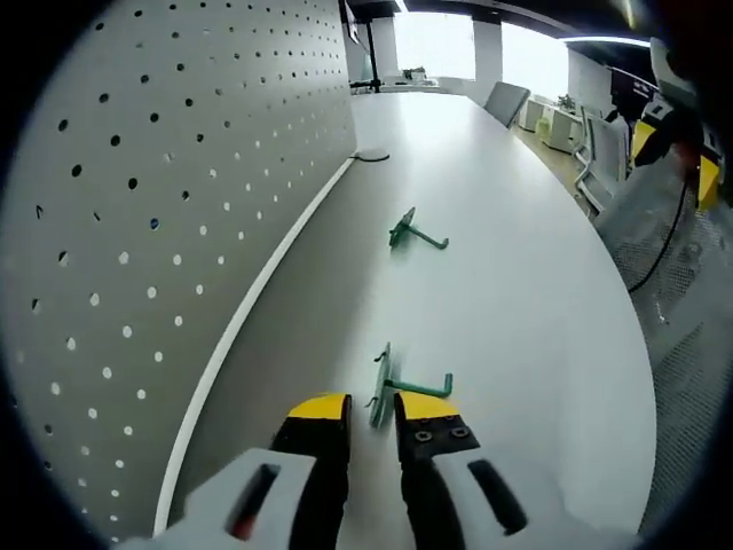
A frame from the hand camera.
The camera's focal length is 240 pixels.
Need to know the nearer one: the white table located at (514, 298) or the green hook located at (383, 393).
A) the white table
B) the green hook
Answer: B
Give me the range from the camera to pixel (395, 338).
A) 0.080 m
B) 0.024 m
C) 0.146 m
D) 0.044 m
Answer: C
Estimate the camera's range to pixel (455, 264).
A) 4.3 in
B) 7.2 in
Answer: B
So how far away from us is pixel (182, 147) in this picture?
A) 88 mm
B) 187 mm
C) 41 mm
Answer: A
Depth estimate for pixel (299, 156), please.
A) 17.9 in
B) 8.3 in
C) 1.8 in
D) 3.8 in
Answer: B
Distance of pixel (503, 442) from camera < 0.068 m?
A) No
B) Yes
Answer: A
